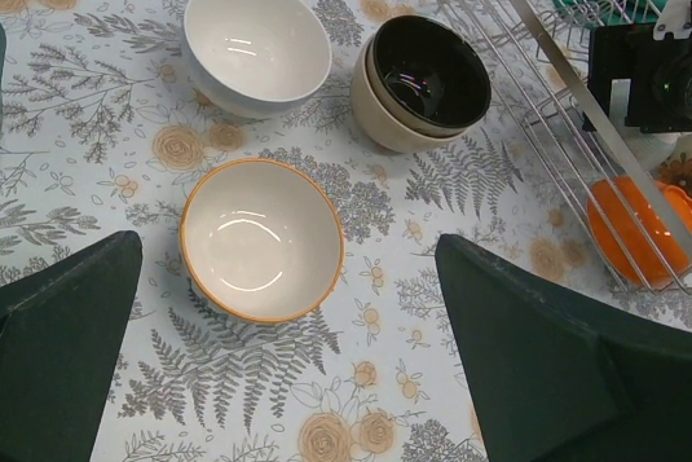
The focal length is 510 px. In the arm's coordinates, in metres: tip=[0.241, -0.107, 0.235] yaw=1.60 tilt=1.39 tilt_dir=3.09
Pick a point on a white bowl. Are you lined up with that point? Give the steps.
White bowl: pixel (258, 49)
Where the gripper would land, going straight down: (156, 357)
Offset right in the image ~ 0.045 m
Offset up in the image ~ 0.248 m
Image right, in the arm's axes = (cos(yaw), sin(yaw)) = (cos(1.60), sin(1.60)) = (-0.029, 1.000)
Image up, in the arm's axes = (-sin(yaw), cos(yaw)) = (-1.000, -0.029)
Move = offset right * image right + offset up * image up = 0.045 * (-0.029, 1.000) + 0.248 * (-1.000, -0.029) = (-0.249, 0.038) m
Goal = tip + move = (0.241, -0.107) + (-0.249, 0.038) = (-0.008, -0.069) m
Length of the move = sqrt((-0.249)**2 + 0.038**2) = 0.252 m
Lined up (within 0.02 m)? 0.252 >= 0.02, so no
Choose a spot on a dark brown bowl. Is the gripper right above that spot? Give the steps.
Dark brown bowl: pixel (430, 80)
Where the gripper would land, going straight down: (156, 357)
Offset right in the image ~ 0.202 m
Offset up in the image ~ 0.247 m
Image right, in the arm's axes = (cos(yaw), sin(yaw)) = (cos(1.60), sin(1.60)) = (-0.029, 1.000)
Image up, in the arm's axes = (-sin(yaw), cos(yaw)) = (-1.000, -0.029)
Move = offset right * image right + offset up * image up = 0.202 * (-0.029, 1.000) + 0.247 * (-1.000, -0.029) = (-0.253, 0.195) m
Goal = tip + move = (0.241, -0.107) + (-0.253, 0.195) = (-0.012, 0.088) m
Length of the move = sqrt((-0.253)**2 + 0.195**2) = 0.319 m
Lined up (within 0.02 m)? 0.319 >= 0.02, so no
